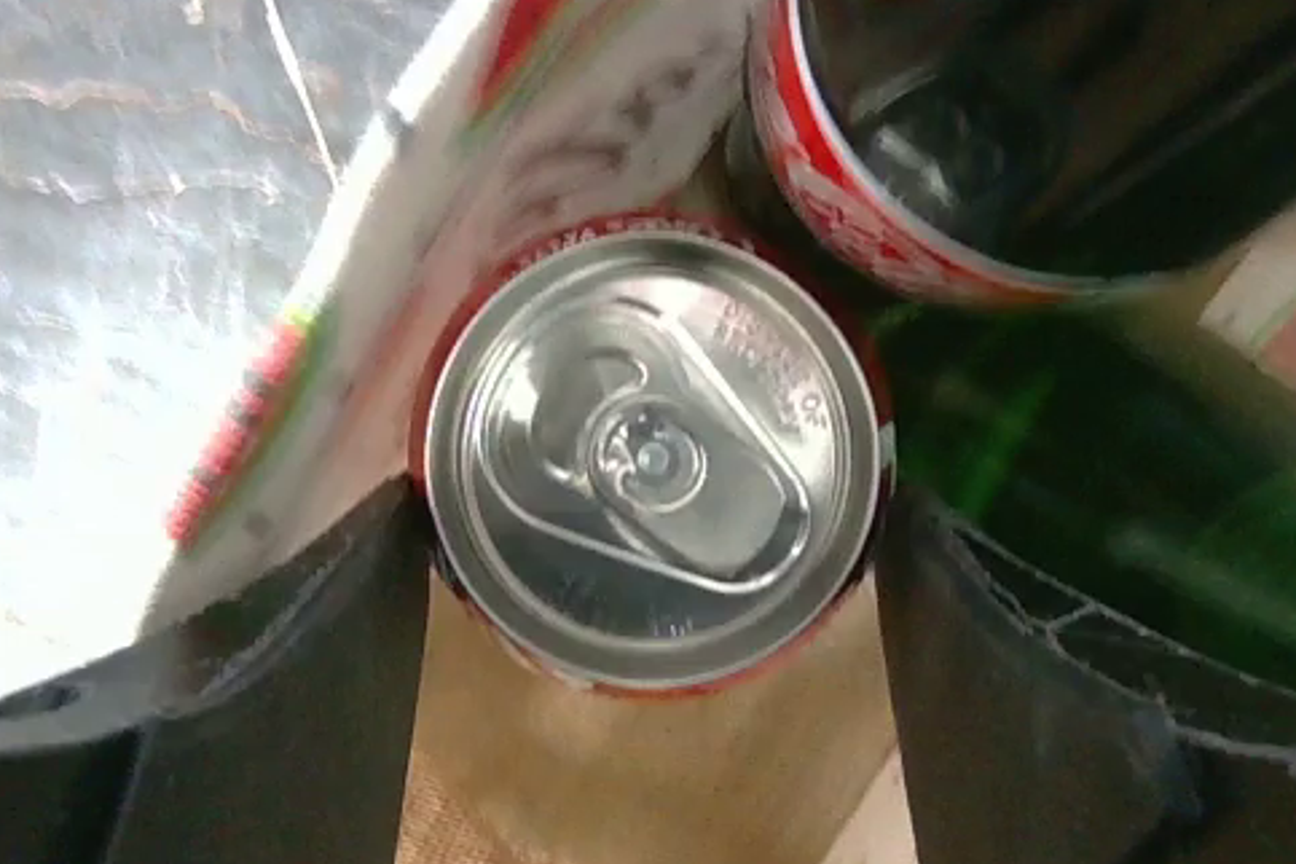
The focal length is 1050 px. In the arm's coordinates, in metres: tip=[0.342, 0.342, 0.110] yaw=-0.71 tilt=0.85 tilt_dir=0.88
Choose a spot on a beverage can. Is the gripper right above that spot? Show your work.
Beverage can: pixel (650, 449)
Where the gripper would land: (657, 510)
Gap right in the image ≈ -0.001 m
Gap up in the image ≈ 0.011 m
Image right, in the arm's axes = (cos(yaw), sin(yaw)) = (cos(-0.71), sin(-0.71)) = (0.758, -0.652)
Image up, in the arm's axes = (-sin(yaw), cos(yaw)) = (0.652, 0.758)
Move = gap right × image right + gap up × image up = -0.001 × (0.758, -0.652) + 0.011 × (0.652, 0.758) = (0.006, 0.009) m
Target = tip + move = (0.342, 0.342) + (0.006, 0.009) = (0.348, 0.351) m
Length of the move = √(0.006² + 0.009²) = 0.011 m
Lined up (within 0.02 m)? 0.011 < 0.02, so yes
